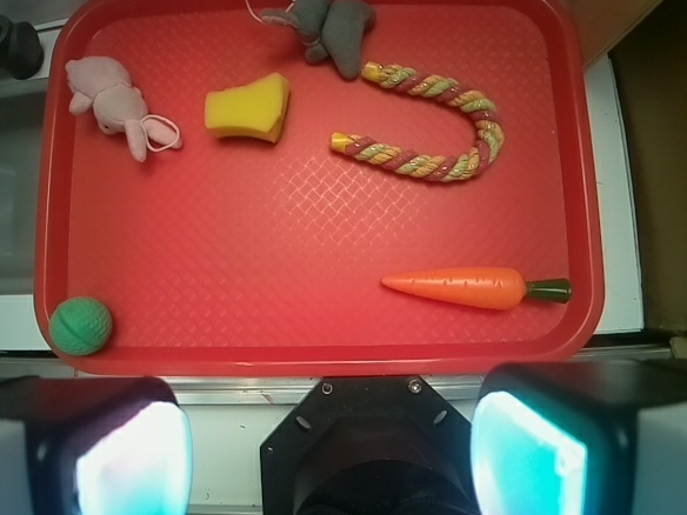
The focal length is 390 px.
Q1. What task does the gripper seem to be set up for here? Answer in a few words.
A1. picking up objects from a tray

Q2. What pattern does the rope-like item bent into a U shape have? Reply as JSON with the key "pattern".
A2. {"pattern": "twisted multicoloured strands"}

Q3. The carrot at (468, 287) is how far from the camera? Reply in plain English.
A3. Somewhere near 26.5 cm.

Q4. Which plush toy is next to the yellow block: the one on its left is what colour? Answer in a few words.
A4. the pink plush toy

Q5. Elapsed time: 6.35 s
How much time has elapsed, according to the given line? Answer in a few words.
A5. 6.35 s

